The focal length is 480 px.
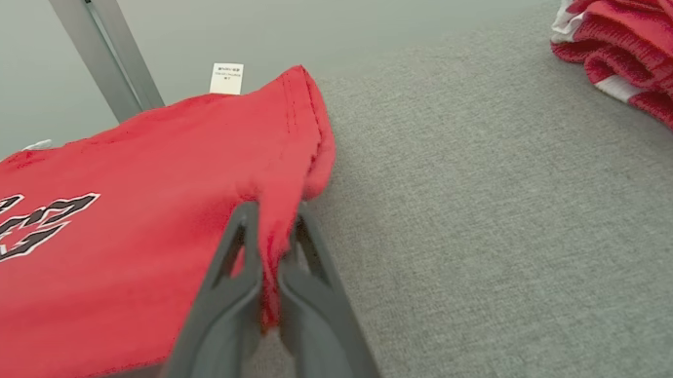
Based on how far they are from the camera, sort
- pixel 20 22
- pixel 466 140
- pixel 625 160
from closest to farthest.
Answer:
1. pixel 625 160
2. pixel 466 140
3. pixel 20 22

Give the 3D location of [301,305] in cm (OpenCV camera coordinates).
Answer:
(-0.6, 1.8, 7.6)

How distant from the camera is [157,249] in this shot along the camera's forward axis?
162mm

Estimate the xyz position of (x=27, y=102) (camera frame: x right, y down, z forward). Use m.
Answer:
(-0.432, -0.122, 0.611)

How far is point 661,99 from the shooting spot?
255 mm

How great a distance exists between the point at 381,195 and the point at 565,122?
0.103 metres

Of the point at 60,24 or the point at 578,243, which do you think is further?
the point at 60,24

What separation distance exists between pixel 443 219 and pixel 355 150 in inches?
2.91

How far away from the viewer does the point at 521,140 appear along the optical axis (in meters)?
0.262

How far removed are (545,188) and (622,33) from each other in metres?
0.089

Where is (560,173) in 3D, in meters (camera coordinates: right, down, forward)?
(0.100, -0.007, 0.239)

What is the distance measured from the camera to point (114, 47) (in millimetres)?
596

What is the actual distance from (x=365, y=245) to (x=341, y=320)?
151mm

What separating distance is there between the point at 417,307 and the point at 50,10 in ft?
1.950

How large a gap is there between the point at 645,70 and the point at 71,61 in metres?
0.617

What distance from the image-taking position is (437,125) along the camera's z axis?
0.937 feet

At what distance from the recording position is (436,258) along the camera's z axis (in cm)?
21.2

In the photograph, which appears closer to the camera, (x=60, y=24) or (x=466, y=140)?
(x=466, y=140)

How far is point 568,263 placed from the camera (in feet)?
0.660

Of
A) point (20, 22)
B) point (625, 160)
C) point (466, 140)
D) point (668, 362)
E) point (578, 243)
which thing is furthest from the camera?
point (20, 22)

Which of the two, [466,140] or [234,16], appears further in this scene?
[234,16]

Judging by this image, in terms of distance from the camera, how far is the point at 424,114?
299 mm

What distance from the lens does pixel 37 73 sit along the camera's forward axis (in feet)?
1.938
